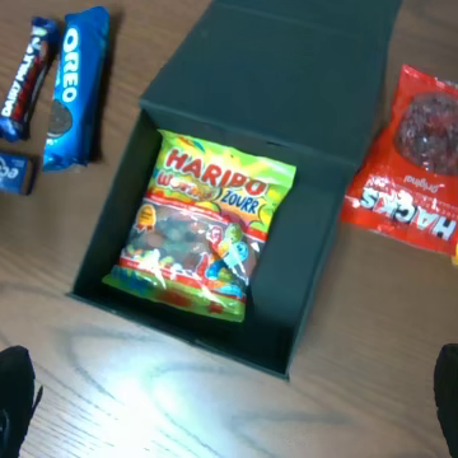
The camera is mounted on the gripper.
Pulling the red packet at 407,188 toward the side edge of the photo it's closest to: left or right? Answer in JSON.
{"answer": "right"}
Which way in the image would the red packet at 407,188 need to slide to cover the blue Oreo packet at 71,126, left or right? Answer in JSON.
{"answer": "left"}
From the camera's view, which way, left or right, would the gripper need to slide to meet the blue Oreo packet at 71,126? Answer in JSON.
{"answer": "left"}
